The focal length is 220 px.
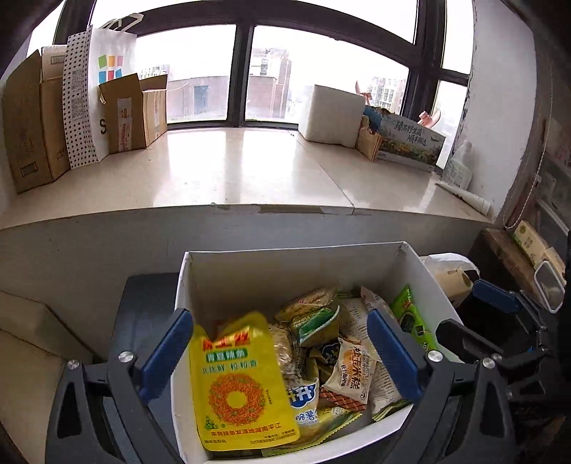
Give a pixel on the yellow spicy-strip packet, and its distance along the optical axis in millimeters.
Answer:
[235,385], 158 millimeters

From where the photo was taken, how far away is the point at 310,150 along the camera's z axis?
1.717 feet

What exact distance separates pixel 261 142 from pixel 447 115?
29.16 inches

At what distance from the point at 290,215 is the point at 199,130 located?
0.540 meters

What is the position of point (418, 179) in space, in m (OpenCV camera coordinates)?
(0.386, -0.192, 0.513)

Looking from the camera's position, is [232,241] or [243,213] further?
[232,241]

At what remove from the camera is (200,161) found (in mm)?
384

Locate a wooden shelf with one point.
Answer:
(506, 250)

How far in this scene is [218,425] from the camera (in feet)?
0.442

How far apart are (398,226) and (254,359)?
12.82 inches

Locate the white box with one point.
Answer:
(293, 247)

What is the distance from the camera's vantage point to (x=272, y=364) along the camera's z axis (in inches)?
6.75

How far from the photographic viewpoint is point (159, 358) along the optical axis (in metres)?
0.071

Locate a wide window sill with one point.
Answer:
(232, 171)

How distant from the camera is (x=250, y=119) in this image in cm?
69.6

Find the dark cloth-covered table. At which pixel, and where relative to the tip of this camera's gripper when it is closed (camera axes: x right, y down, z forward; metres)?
[146, 296], offset (-0.213, 0.043, 0.163)

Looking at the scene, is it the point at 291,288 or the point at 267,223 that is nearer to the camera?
the point at 291,288

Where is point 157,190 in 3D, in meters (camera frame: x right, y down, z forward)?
(-0.189, -0.087, 0.289)

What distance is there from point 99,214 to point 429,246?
0.624 metres

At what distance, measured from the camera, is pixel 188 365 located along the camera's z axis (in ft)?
0.513

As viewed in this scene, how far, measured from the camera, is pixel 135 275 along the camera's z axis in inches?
12.53

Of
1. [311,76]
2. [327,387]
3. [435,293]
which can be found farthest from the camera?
[311,76]
